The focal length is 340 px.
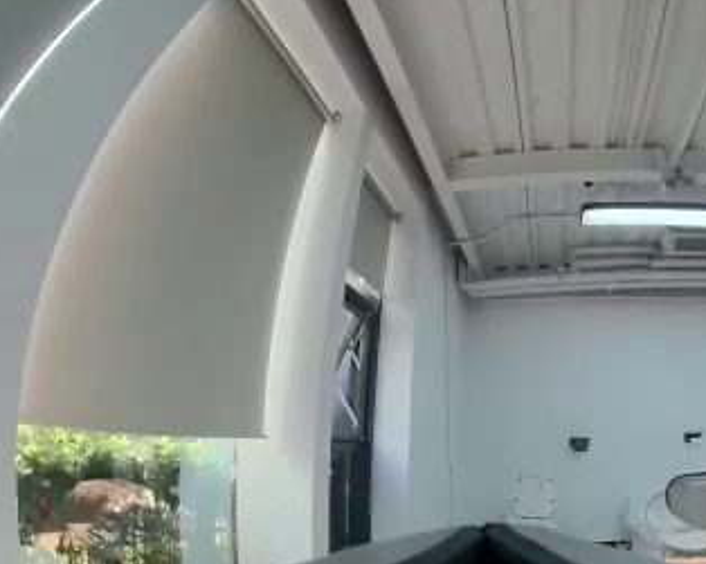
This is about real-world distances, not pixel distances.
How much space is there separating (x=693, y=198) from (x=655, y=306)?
122.4 centimetres

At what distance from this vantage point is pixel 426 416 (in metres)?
1.974

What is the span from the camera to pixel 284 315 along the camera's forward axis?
132.3cm

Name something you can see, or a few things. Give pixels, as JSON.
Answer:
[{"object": "window", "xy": [124, 515]}]

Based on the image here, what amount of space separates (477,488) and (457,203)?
253.1 cm

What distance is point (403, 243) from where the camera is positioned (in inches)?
88.49

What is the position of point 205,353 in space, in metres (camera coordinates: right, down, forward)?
(-0.443, 0.195, 1.033)

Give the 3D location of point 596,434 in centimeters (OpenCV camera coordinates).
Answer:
(210.6, 132.1, 224.2)

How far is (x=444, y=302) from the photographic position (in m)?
2.583

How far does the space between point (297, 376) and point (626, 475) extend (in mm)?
2939

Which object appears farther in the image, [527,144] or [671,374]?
[671,374]

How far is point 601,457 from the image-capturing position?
213.9 centimetres

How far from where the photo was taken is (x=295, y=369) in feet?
3.960

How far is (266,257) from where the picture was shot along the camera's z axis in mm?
1311

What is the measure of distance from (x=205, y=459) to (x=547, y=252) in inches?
121.79

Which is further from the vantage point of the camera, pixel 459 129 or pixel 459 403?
pixel 459 403

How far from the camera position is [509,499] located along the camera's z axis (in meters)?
2.389

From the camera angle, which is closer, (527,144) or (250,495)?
(250,495)
